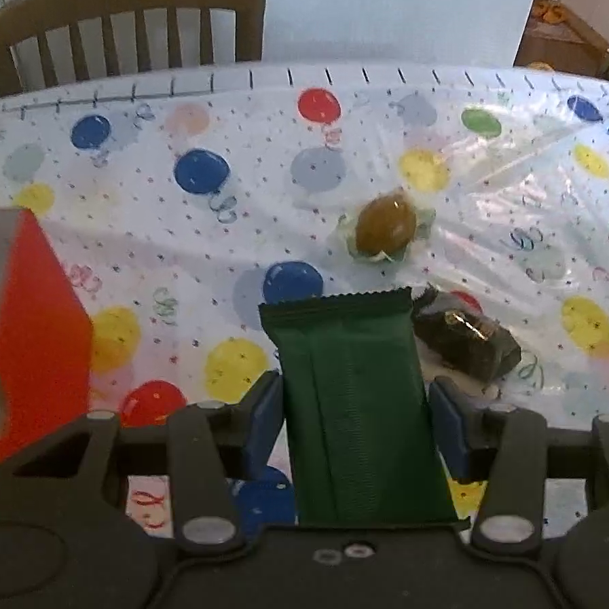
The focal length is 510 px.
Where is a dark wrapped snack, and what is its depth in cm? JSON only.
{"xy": [466, 341], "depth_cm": 27.5}
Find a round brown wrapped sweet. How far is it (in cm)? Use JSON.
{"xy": [385, 226], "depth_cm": 33.2}
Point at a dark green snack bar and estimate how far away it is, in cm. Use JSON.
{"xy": [358, 402], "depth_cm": 14.5}
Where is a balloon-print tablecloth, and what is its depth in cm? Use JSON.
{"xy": [575, 185], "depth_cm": 42.3}
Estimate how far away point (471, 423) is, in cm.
11.1
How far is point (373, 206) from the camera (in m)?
0.336
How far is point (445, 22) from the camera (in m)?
1.145
